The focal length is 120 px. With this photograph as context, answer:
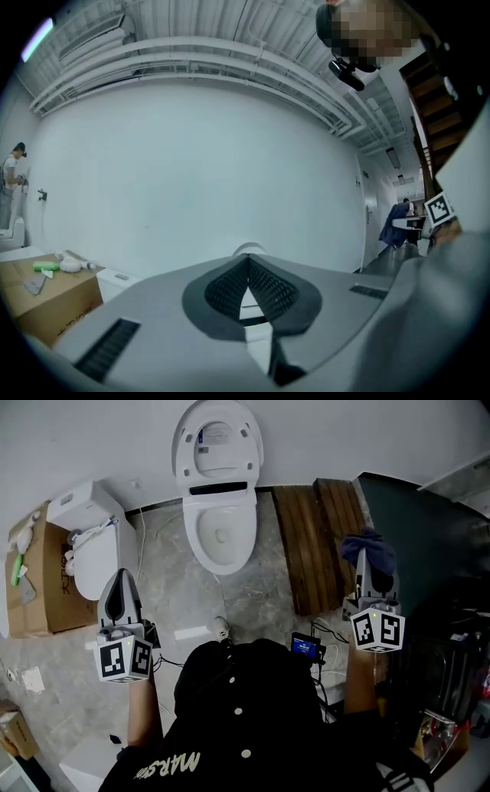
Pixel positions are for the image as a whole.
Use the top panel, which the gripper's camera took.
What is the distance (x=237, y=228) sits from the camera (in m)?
0.791

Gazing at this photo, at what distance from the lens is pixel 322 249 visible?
995 millimetres

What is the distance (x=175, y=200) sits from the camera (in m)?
0.704

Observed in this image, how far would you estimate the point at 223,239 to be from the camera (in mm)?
751

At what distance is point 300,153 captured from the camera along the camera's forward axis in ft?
3.601

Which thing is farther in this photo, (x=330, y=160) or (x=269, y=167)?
(x=330, y=160)

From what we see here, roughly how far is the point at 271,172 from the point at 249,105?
767mm

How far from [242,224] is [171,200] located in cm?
51.8

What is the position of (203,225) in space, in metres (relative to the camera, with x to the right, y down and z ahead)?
(-0.271, 0.186, 0.731)

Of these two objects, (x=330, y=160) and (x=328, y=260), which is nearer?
(x=328, y=260)

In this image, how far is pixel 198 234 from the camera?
709 millimetres

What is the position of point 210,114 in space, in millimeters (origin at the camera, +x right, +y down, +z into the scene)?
(-309, -729, 878)

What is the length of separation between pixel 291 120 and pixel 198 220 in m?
1.433

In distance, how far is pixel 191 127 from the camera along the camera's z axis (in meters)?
0.812

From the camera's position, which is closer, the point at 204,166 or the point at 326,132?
the point at 204,166

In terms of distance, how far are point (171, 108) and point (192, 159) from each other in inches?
23.39

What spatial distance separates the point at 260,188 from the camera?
893mm

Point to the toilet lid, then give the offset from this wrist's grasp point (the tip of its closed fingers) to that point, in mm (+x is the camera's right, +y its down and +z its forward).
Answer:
(249, 249), offset (19, 291, 618)
